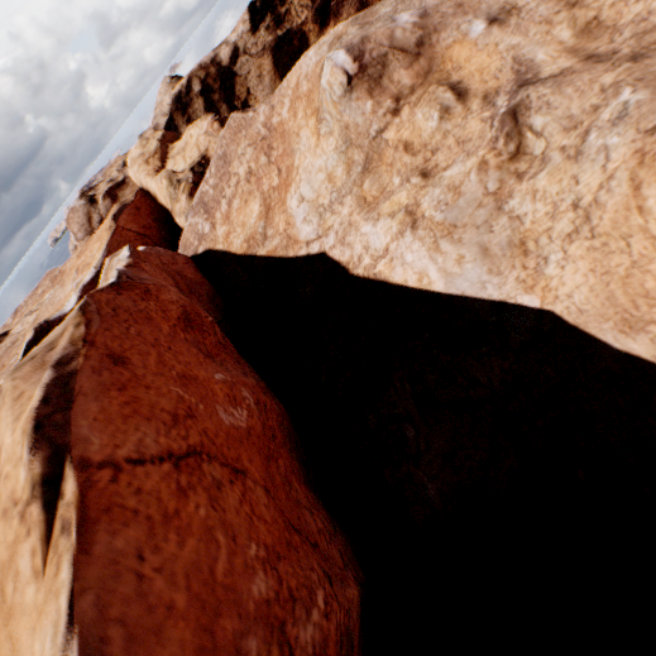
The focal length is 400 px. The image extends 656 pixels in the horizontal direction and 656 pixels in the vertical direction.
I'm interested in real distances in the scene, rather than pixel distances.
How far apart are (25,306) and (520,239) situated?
66.9 metres

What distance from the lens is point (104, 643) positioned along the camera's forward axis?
367cm

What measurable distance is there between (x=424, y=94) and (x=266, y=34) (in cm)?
3541

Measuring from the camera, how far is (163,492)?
5.48 metres

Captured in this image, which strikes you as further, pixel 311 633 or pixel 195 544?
pixel 311 633

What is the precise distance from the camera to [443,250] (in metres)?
12.5

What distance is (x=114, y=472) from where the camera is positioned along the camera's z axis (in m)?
5.16

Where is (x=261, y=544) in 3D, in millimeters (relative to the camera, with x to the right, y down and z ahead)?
(-1051, 3335, 6333)

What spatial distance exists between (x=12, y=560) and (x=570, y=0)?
1855 centimetres

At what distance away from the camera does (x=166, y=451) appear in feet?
20.0

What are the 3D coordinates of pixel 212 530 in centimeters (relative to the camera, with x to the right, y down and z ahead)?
(-159, 276, 558)

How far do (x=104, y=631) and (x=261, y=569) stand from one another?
2479mm

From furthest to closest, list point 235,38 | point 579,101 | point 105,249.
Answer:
point 235,38 → point 105,249 → point 579,101

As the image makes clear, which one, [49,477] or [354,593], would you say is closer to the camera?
[49,477]

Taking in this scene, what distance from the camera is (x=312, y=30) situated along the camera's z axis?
40.6 meters

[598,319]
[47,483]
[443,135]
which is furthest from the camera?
[443,135]

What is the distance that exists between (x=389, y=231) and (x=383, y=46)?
24.5 feet

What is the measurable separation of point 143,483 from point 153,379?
94.2 inches

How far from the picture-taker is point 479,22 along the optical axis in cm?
1412

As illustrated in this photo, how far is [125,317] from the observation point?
870cm

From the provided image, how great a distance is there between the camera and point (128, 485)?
16.9ft

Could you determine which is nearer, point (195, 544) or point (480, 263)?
point (195, 544)

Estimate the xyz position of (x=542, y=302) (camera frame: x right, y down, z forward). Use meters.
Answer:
(5.35, -0.65, 10.28)
